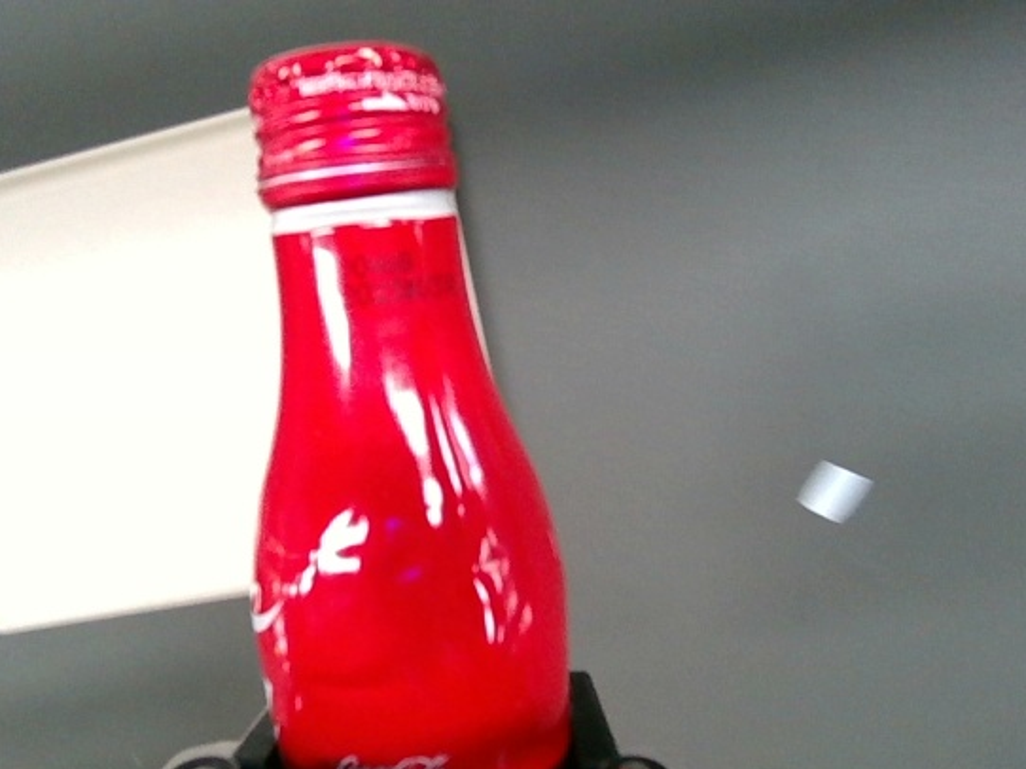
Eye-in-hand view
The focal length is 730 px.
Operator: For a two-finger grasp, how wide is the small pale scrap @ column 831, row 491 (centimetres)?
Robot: 3.3 centimetres
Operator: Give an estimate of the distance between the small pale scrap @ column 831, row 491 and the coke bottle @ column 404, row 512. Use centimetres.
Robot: 36.8 centimetres
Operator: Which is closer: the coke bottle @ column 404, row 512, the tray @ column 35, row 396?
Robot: the coke bottle
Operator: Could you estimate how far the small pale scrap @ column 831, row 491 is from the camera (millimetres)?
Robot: 408 millimetres
